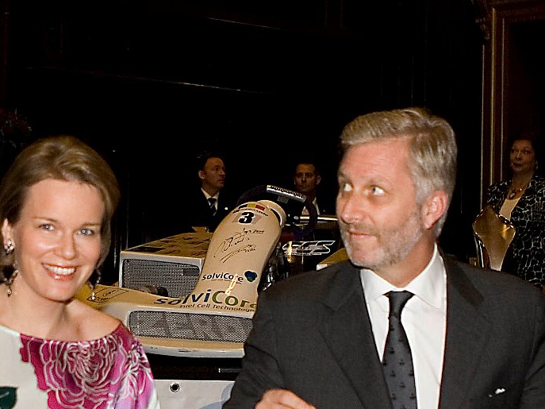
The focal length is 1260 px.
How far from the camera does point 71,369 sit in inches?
99.2

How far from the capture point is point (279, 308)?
247cm

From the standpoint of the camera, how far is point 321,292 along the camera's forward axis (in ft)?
8.14

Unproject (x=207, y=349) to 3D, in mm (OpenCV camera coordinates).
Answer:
(-176, 392, 3411)

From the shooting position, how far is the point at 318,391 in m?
2.37

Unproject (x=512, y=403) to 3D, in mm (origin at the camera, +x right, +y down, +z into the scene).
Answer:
(457, 380, 2392)

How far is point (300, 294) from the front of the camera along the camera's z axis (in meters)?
2.48

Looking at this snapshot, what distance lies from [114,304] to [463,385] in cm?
142

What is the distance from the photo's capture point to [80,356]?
2.54 metres

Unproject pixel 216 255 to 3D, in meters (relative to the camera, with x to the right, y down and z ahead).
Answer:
(-0.18, 0.16, 4.01)

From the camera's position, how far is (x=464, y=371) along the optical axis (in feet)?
7.73

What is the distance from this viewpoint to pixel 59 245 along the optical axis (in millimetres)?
2512

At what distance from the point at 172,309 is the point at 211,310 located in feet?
0.44

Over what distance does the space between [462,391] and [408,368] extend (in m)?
0.11

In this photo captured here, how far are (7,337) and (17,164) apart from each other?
0.35m

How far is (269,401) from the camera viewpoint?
213 centimetres
